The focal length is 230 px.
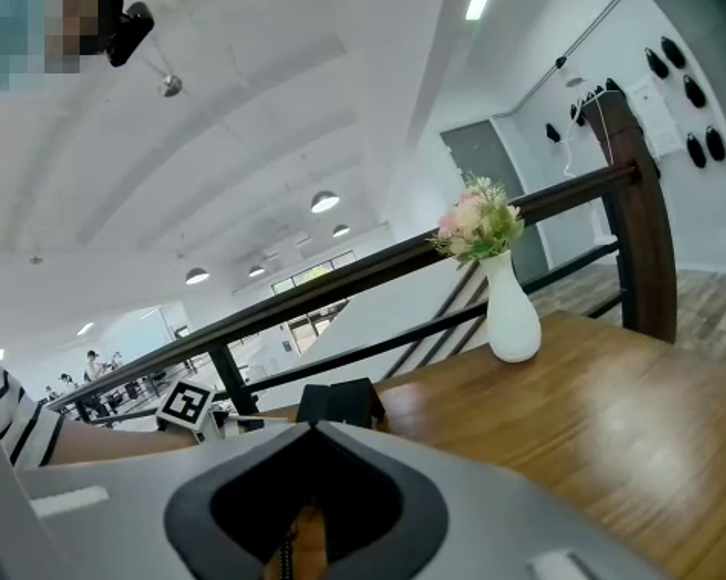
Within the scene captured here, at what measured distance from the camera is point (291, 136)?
3.65 metres

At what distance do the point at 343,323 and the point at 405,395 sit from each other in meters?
1.72

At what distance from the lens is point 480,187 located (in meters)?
0.35

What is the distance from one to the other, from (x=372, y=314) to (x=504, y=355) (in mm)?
1746

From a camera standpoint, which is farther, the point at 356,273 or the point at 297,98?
the point at 297,98

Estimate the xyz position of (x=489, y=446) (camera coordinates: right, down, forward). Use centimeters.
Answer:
(18.9, 21.2, 28.0)

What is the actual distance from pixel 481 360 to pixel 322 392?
35.0 centimetres

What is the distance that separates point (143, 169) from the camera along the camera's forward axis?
235.4 centimetres

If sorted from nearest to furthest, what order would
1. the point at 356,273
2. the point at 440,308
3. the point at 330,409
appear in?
the point at 330,409 < the point at 356,273 < the point at 440,308

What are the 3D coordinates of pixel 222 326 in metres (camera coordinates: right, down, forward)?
(-0.426, 0.109, 0.620)

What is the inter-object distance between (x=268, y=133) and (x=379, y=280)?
4.05 meters

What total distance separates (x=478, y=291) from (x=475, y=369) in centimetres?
184.0

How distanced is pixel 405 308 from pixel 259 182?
399.4cm

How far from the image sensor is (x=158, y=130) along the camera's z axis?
204.5 centimetres

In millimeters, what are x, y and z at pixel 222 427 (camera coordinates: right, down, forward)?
(-183, 187, 242)

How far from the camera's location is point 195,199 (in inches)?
142.33

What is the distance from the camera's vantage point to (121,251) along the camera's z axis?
3.26m

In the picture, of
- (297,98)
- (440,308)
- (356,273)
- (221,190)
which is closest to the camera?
(356,273)

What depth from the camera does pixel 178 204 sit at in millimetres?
3422

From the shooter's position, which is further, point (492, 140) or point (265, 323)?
point (492, 140)

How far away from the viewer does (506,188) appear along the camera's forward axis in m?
3.07

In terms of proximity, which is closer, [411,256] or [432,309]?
[411,256]

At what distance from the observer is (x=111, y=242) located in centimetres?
289.9
